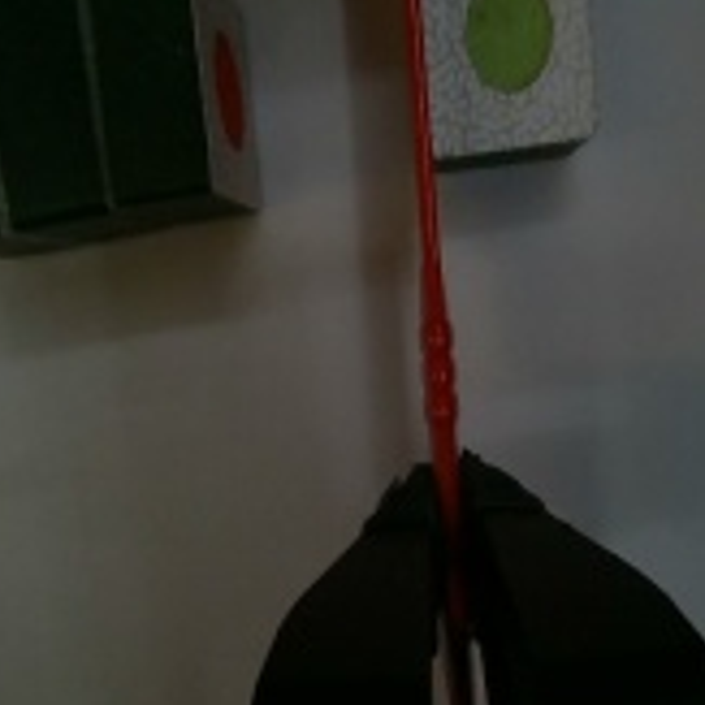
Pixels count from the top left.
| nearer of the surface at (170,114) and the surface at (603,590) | the surface at (603,590) |
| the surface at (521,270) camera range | 0.166 metres |
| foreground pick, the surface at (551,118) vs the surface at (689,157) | the surface at (551,118) |
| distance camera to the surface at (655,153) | 0.161 metres |
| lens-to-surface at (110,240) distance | 0.178 metres |
